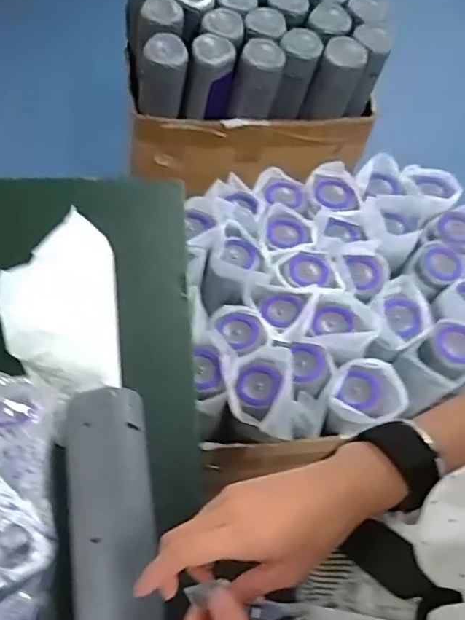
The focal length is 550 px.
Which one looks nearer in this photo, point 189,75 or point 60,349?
point 60,349

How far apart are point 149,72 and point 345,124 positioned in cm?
42.9

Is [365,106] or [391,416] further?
[365,106]

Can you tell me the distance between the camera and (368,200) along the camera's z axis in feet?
3.294

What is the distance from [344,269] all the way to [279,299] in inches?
4.29

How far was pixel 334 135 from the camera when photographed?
1.341 m

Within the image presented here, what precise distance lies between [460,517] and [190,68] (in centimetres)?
105.3

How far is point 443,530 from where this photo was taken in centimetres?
27.6

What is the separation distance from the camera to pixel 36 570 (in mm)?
460

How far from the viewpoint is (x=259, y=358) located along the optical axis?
82.0cm

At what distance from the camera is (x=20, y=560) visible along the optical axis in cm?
45.6

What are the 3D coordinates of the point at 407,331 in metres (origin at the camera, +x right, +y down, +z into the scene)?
(0.256, 0.043, 0.902)

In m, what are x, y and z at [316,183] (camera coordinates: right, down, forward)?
(0.129, -0.196, 1.033)

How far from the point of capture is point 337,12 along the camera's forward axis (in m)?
1.297

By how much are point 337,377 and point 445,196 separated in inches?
15.22

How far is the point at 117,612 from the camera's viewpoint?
43.9 cm

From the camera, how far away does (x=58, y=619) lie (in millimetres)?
460

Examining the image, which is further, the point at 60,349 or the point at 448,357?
the point at 448,357

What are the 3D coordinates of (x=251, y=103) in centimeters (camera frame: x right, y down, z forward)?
(2.3, -39.1, 125.1)

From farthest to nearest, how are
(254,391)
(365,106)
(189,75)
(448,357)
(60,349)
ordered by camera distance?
(365,106), (189,75), (448,357), (254,391), (60,349)

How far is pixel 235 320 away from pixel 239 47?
0.584 metres

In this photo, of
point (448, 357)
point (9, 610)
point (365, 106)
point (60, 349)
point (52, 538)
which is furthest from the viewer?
point (365, 106)

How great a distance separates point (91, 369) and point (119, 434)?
0.099m
